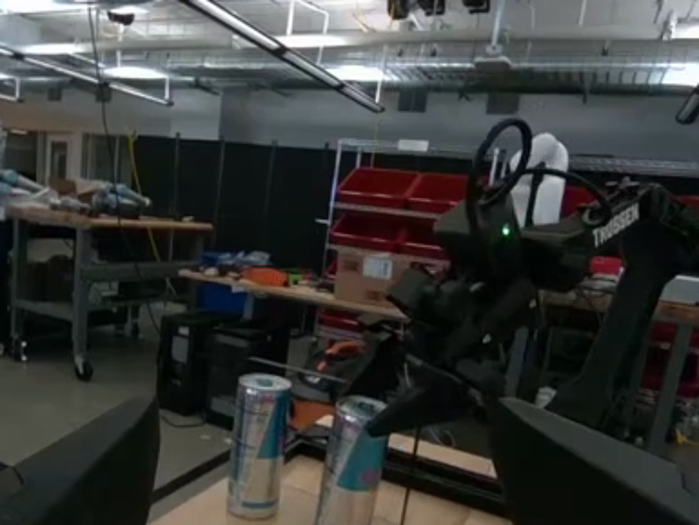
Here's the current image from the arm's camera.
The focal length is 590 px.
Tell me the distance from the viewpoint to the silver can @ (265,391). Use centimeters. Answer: about 55.7 cm
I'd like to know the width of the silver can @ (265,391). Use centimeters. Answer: about 5.0 cm
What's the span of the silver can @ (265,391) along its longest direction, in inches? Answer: about 5.6 in
